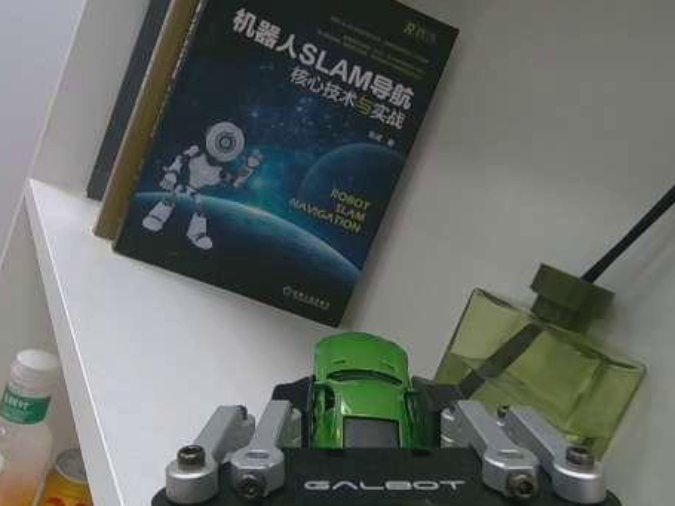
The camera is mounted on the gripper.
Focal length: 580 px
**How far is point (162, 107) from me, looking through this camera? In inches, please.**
The depth is 17.0 inches.

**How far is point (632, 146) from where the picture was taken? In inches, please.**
12.9 inches.

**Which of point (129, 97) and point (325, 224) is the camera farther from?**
Point (129, 97) sits farther back.

